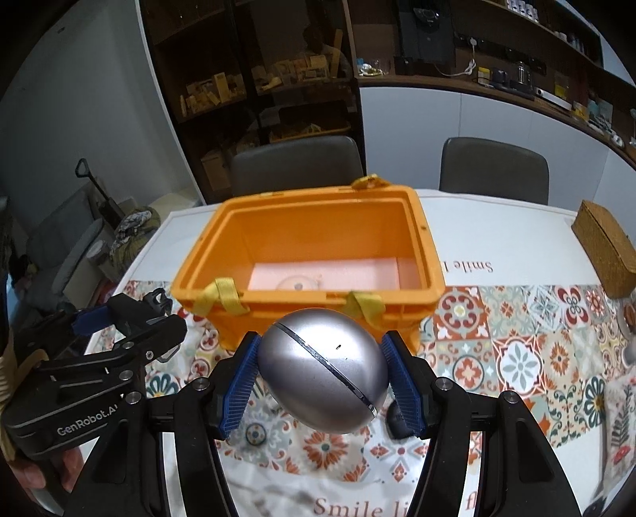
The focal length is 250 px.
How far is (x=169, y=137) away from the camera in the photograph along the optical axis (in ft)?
3.884

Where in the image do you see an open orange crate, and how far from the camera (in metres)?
(429, 255), 0.227 metres

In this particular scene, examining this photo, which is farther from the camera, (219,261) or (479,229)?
(479,229)

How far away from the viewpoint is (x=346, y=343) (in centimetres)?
9.7

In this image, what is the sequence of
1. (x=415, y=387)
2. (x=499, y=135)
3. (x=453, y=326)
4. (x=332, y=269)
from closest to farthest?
(x=415, y=387)
(x=453, y=326)
(x=332, y=269)
(x=499, y=135)

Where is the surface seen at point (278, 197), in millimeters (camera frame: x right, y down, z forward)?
(-64, -113, 344)

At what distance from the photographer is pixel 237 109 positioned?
4.078 ft

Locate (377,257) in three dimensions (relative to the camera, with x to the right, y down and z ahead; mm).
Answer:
(94, -28, 404)

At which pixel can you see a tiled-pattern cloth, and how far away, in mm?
[517,330], 288 mm

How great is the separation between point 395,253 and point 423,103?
703 millimetres

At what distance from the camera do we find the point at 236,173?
25.51 inches

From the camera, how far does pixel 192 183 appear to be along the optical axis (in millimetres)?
1456

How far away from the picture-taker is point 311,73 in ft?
2.558

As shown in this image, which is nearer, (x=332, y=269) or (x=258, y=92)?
(x=332, y=269)

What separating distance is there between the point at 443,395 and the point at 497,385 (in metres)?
0.292

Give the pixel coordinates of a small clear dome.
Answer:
(296, 284)

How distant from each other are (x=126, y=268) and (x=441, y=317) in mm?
1468

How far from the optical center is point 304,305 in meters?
0.221

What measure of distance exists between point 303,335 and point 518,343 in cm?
36.6

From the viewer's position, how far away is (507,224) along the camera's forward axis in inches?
17.48

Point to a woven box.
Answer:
(604, 255)
